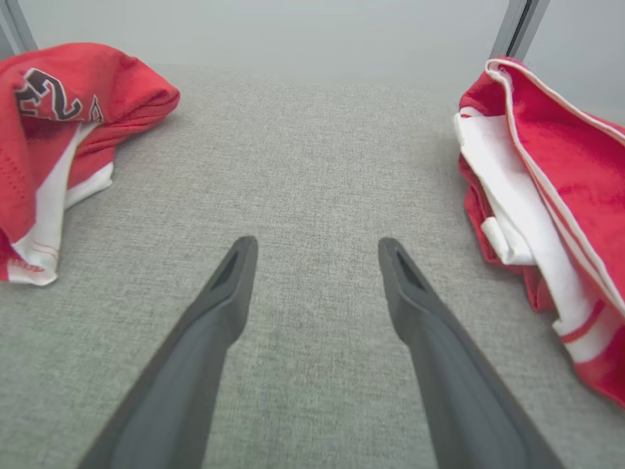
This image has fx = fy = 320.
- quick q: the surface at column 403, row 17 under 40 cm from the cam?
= Nope.
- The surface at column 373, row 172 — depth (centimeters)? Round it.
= 21
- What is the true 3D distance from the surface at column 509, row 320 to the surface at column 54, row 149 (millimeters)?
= 244
